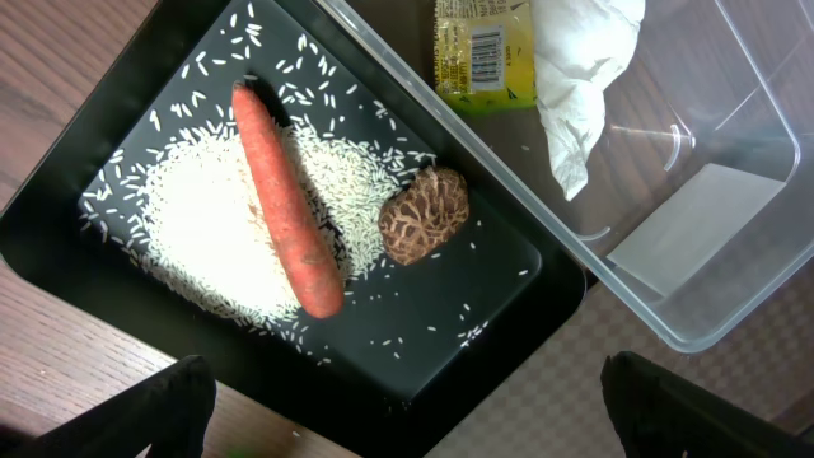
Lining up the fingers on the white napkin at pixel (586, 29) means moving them 94 millimetres to the right and 72 millimetres up.
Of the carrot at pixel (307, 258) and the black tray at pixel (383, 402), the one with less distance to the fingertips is the carrot.
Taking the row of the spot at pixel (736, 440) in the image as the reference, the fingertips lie above it.
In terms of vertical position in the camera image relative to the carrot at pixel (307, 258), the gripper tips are further down.
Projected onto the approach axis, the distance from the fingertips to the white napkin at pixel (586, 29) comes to 172 millimetres.
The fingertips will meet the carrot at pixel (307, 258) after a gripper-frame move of 56 millimetres to the left, 43 millimetres down and 127 millimetres forward.
